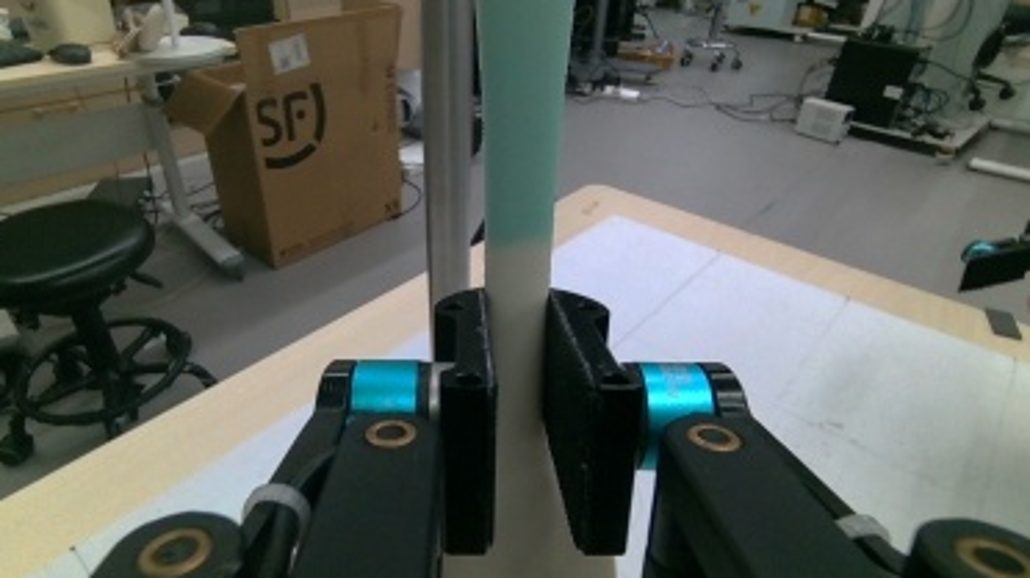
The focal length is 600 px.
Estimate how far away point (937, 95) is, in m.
2.784
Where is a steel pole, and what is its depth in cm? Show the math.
Pixel: (447, 134)
Endpoints: (425, 143), (472, 143)
Apparent size = 472 - 425 = 47 px
Real size ≈ 1.7 cm
Depth = focal length × real size / apparent size = 600 × 1.7 / 47 = 21.7 cm
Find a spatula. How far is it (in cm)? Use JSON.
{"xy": [521, 147], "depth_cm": 8.5}
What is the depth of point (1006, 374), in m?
0.482
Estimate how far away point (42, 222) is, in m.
1.108
